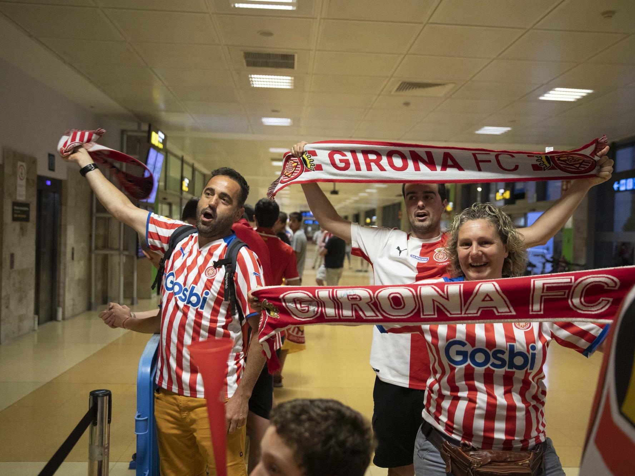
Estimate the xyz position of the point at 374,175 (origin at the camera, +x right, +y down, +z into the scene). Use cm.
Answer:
(25, -27, 213)

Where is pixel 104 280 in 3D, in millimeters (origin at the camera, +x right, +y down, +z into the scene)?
(-3948, 795, 9170)

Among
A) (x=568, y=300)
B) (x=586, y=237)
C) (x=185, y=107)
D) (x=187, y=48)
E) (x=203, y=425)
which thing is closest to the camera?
(x=568, y=300)

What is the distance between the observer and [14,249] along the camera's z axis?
20.6 feet

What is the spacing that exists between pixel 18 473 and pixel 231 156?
10.6m

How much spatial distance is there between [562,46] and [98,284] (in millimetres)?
8129

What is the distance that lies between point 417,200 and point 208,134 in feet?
28.2

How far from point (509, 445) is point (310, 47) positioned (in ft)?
15.2

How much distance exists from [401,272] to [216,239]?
78cm

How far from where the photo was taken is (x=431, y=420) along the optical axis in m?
1.50

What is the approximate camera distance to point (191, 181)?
45.7ft

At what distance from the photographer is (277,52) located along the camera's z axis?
211 inches

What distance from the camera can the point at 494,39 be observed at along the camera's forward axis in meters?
4.81

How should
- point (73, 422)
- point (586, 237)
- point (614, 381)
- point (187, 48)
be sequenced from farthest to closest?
point (586, 237) → point (187, 48) → point (73, 422) → point (614, 381)

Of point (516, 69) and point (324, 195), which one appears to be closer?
point (324, 195)

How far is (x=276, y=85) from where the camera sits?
6.59 metres

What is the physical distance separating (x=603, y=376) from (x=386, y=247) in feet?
4.55

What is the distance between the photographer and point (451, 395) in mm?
1441

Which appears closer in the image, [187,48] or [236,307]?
[236,307]

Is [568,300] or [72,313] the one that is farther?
[72,313]

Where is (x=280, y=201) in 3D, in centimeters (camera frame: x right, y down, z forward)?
(-265, -260, 3553)

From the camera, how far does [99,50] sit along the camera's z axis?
5.48 m

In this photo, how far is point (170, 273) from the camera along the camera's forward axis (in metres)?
2.01
